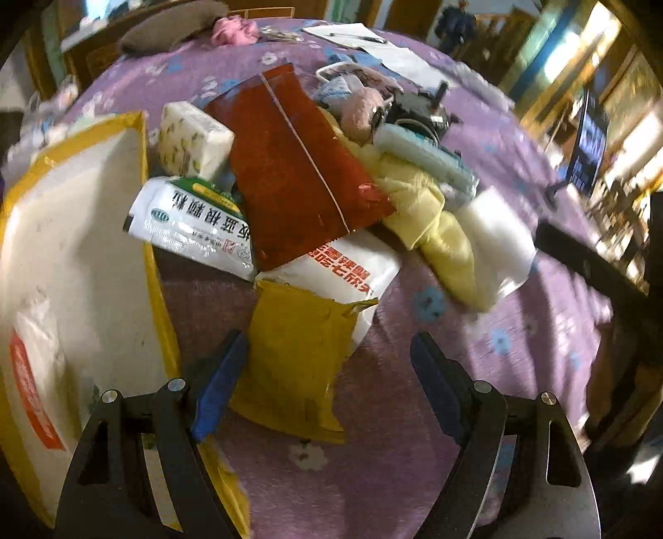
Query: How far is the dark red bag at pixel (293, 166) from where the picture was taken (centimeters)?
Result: Approximately 14.1 cm
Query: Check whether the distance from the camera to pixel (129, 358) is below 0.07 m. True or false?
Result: False
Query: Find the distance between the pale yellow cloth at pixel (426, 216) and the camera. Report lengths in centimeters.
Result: Approximately 14.5 cm
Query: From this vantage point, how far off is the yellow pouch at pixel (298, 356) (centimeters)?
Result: Approximately 10.9 cm
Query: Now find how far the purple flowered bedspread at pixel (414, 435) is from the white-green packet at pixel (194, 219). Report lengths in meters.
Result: Approximately 0.172 m
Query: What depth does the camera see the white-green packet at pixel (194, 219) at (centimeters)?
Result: Approximately 11.6 cm
